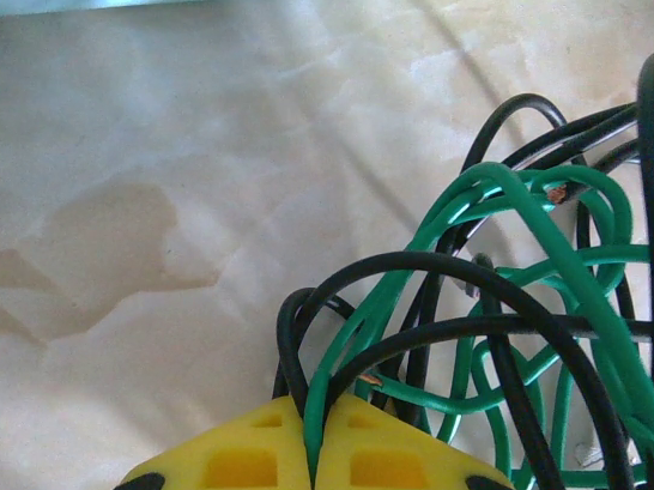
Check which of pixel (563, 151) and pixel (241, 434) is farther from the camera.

Pixel (563, 151)

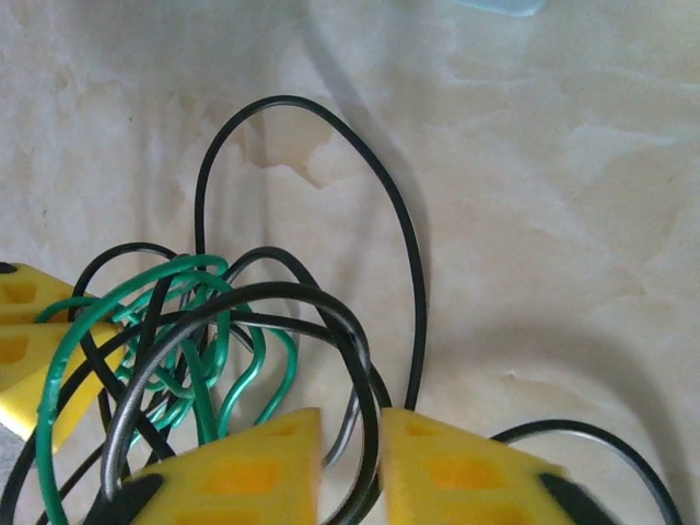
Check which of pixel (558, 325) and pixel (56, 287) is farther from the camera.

Pixel (56, 287)

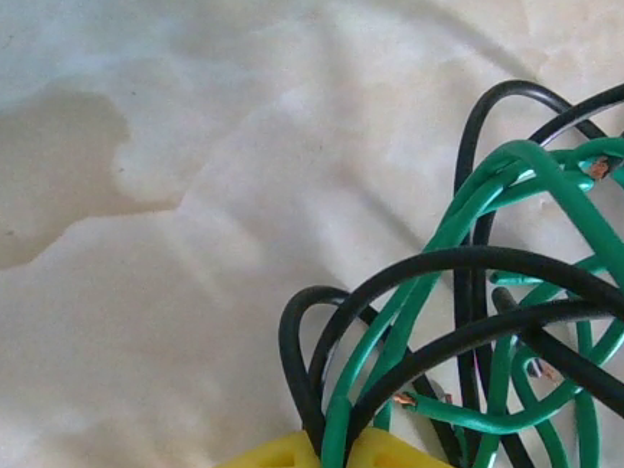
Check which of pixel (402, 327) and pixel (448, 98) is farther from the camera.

Pixel (448, 98)

